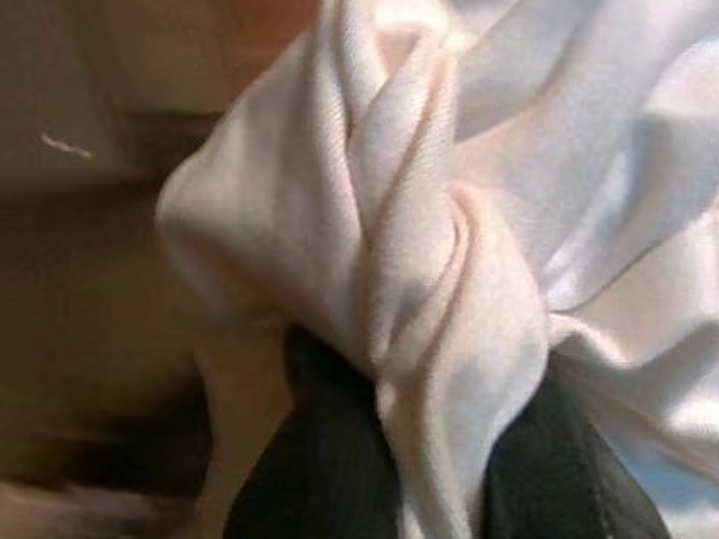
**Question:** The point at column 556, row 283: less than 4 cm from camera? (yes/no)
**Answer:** no

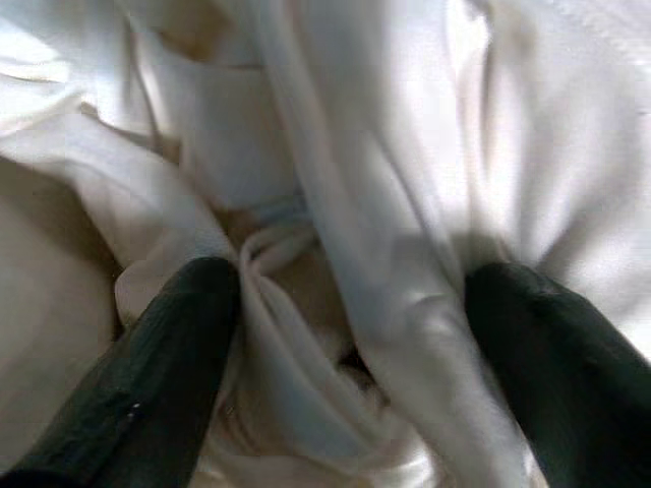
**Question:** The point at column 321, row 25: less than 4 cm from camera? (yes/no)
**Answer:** no

